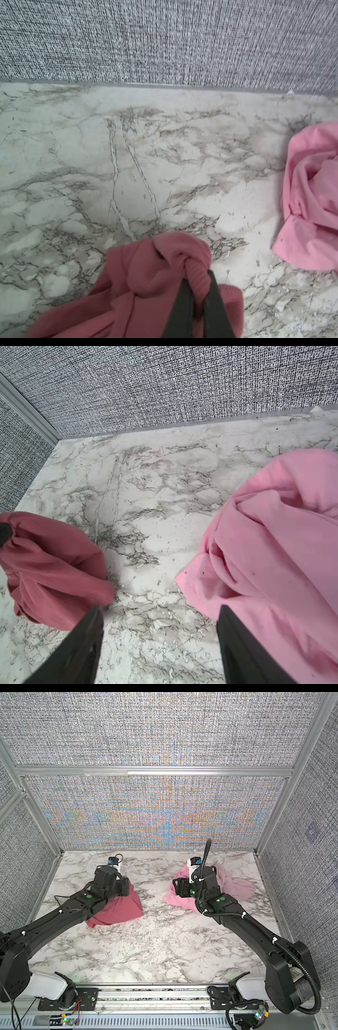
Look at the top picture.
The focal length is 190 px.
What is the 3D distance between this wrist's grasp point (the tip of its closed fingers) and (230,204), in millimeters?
228

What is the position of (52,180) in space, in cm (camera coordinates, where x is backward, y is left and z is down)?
(-31.3, 17.1, 1.7)

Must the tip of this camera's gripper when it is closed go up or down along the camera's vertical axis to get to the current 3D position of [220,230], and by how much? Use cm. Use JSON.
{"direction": "down", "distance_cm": 3.7}

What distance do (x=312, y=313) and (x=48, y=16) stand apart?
1.956 ft

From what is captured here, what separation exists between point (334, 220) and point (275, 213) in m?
0.08

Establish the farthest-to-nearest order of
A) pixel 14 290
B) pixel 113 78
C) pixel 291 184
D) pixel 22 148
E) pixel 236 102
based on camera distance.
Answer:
pixel 113 78 > pixel 236 102 > pixel 22 148 > pixel 291 184 > pixel 14 290

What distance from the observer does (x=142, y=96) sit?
0.41 m

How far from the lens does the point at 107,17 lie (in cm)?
35.6

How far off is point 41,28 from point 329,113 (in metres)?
0.62

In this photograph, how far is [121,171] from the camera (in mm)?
324

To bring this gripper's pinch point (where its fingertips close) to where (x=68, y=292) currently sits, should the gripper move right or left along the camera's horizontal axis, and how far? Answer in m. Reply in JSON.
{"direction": "left", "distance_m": 0.132}

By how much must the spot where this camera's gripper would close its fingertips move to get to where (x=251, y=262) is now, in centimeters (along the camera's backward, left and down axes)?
(-16.8, -10.9, 7.7)

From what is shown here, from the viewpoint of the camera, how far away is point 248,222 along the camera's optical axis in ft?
0.94

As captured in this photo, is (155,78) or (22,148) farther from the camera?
(155,78)

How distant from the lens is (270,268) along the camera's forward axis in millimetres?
257

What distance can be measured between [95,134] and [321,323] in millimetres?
438

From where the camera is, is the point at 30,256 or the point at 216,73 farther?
the point at 216,73

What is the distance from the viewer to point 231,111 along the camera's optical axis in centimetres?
40.0

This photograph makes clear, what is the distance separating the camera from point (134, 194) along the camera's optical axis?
1.004 ft

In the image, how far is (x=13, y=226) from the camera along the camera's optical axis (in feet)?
0.92

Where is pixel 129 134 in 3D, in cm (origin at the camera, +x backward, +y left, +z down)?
(-35.9, 6.8, -5.9)

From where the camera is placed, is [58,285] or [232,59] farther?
[232,59]

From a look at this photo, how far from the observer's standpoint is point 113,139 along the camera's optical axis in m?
0.35

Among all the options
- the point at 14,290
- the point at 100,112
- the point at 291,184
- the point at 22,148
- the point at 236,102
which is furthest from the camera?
the point at 236,102

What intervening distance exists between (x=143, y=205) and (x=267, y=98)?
0.37m

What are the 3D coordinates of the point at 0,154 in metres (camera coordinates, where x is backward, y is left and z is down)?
(-0.331, 0.253, -0.020)

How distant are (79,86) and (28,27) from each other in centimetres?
10.5
